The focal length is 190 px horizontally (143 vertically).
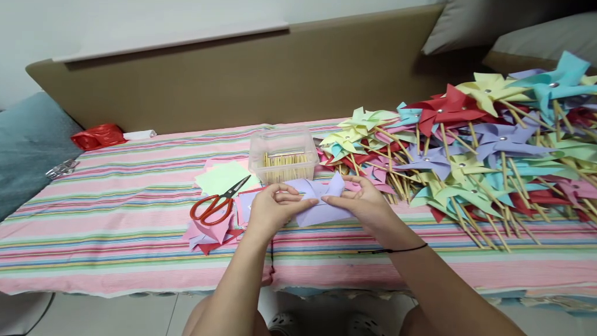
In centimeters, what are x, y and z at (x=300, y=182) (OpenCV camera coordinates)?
(0.2, 3.3, 32.3)

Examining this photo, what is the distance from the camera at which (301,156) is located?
582 millimetres

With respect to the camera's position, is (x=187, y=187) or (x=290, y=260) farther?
(x=187, y=187)

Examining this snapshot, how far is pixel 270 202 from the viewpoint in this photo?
0.258 meters

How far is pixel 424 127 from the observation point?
426 millimetres

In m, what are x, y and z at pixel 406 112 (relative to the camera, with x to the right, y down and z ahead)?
(0.228, -0.159, 0.458)

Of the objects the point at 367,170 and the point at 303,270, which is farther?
the point at 367,170

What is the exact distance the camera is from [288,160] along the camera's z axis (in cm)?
56.8

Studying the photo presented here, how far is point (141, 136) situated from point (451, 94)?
1.010 m

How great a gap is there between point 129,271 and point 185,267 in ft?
0.399

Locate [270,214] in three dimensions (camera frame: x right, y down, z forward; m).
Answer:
(-0.038, 0.083, 0.241)

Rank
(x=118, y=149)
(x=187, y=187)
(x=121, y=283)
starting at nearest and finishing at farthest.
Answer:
(x=121, y=283) → (x=187, y=187) → (x=118, y=149)

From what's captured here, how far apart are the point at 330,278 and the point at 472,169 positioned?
1.265ft

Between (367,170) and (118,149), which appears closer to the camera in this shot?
(367,170)

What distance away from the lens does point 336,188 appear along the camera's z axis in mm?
306

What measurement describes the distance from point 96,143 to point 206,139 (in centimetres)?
51.2

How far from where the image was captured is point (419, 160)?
44.6 cm

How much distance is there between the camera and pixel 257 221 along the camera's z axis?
23.4cm

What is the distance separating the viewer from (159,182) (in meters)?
0.492

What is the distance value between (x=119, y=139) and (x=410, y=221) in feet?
3.581

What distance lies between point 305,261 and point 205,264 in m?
0.200

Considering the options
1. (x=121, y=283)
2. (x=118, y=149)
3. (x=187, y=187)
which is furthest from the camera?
(x=118, y=149)

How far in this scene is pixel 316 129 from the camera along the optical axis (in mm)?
655
